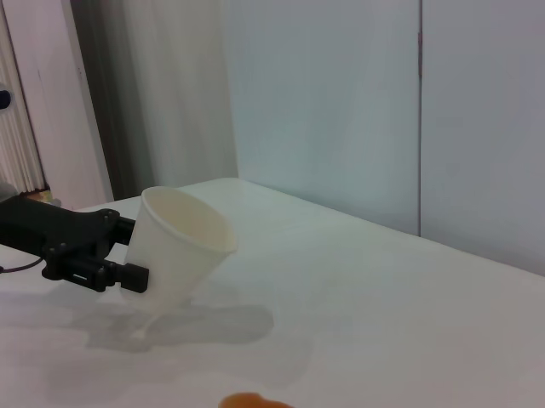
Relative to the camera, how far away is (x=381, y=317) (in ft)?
1.41

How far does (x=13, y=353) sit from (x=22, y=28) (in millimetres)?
1854

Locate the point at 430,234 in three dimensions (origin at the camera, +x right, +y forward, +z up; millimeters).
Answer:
(170, 577, -32)

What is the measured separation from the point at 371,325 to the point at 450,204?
0.626 feet

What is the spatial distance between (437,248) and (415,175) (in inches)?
3.32

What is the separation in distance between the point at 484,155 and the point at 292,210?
0.29 metres

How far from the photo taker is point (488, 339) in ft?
1.27

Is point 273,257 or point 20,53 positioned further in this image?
point 20,53

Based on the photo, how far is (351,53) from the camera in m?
0.60

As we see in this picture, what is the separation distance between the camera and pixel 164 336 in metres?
0.43

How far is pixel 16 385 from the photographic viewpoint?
37.9cm

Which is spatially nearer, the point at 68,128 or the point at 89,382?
the point at 89,382

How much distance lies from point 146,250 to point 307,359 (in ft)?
0.47

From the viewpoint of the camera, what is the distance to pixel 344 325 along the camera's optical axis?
423 millimetres

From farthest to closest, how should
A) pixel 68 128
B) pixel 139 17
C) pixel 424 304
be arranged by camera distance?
pixel 68 128
pixel 139 17
pixel 424 304

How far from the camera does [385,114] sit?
585 millimetres

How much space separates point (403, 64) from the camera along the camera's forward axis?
1.791 feet

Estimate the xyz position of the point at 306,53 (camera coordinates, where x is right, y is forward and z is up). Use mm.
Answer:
(36, 669, 198)

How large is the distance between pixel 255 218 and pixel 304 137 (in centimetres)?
13.4

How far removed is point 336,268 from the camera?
527mm

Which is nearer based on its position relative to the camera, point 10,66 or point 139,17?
point 139,17

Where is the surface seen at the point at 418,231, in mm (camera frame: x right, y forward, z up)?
(160, 591, -30)

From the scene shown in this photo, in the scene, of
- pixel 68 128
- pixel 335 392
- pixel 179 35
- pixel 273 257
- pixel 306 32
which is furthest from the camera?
pixel 68 128
